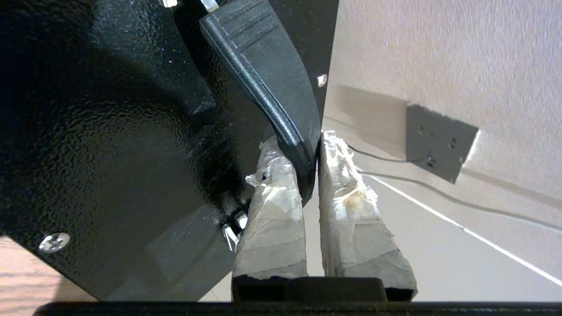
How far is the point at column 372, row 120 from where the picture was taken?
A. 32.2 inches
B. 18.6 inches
B
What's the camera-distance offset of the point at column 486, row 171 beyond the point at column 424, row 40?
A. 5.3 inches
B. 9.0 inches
A
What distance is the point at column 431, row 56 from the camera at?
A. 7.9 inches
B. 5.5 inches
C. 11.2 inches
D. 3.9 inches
C
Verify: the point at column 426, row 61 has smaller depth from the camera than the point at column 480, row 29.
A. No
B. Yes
A
